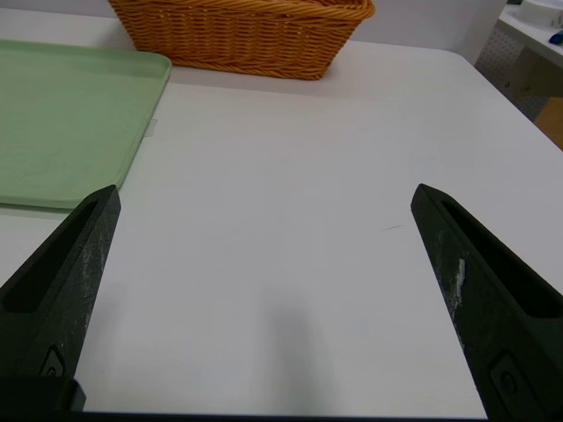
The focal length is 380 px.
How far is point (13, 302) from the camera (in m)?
0.075
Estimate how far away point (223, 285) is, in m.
0.222
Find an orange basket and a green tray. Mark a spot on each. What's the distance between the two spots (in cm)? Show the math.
Orange basket: at (279, 38), depth: about 40.3 cm
Green tray: at (0, 121), depth: about 32.6 cm
Offset across the image: about 27.1 cm
Depth offset = 40.3 - 32.6 = 7.7 cm
Straight-line distance = sqrt(offset across the image^2 + depth offset^2) = sqrt(27.1^2 + 7.7^2) = 28.2 cm
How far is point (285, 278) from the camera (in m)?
0.229
